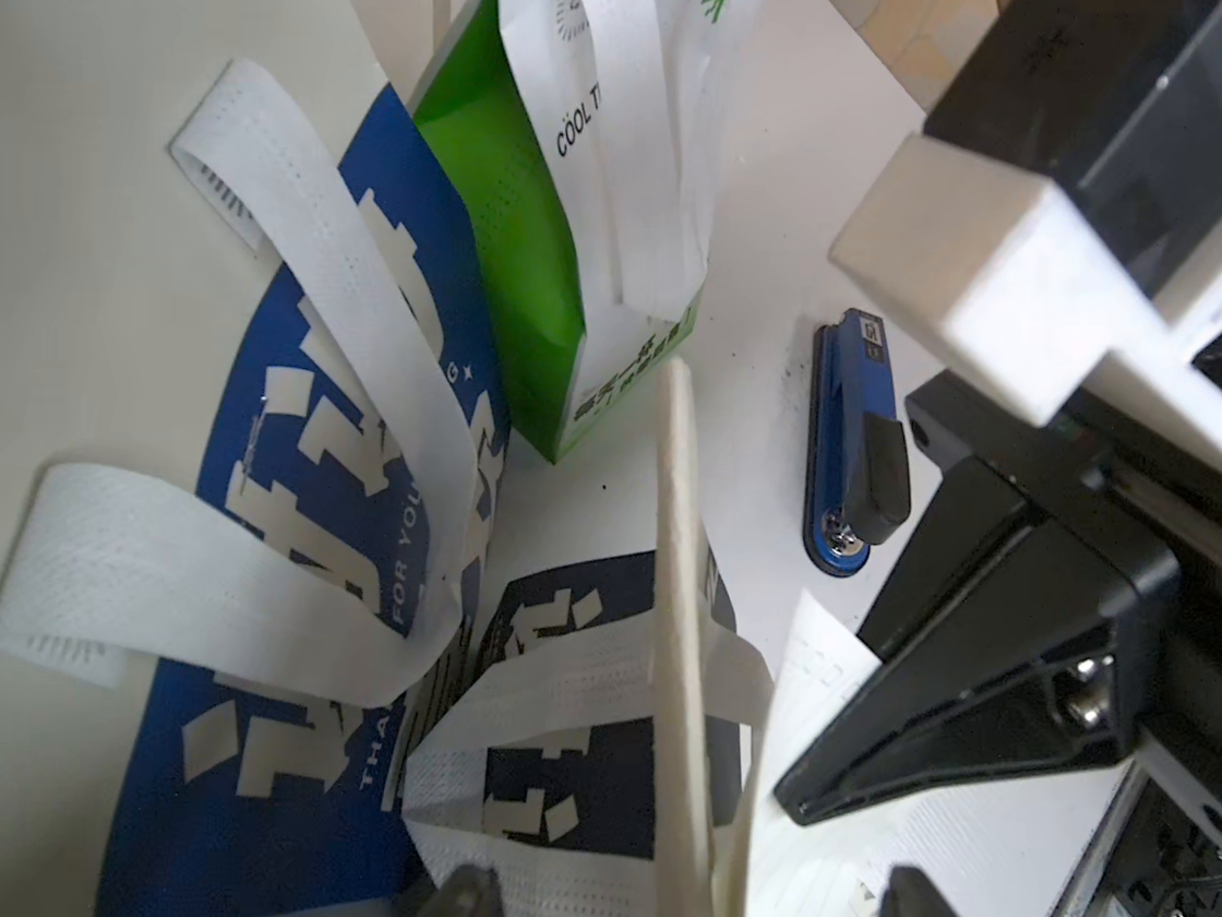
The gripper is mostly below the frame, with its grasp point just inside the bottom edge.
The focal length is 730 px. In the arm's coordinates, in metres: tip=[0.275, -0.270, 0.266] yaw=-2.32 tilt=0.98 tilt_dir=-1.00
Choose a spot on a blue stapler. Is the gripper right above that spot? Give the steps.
Blue stapler: pixel (855, 440)
Going straight down, the gripper lands at: (545, 893)
Error right in the picture ≈ 0.169 m
Error up in the picture ≈ 0.208 m
Picture right, in the arm's axes = (cos(yaw), sin(yaw)) = (cos(-2.32), sin(-2.32)) = (-0.681, -0.732)
Picture up, in the arm's axes = (-sin(yaw), cos(yaw)) = (0.732, -0.681)
Move = error right · picture right + error up · picture up = 0.169 · (-0.681, -0.732) + 0.208 · (0.732, -0.681) = (0.037, -0.265) m
Target = tip + move = (0.275, -0.270) + (0.037, -0.265) = (0.312, -0.535) m
Length of the move = √(0.037² + (-0.265)²) = 0.268 m
Lined up (within 0.02 m)? 0.268 ≥ 0.02, so no
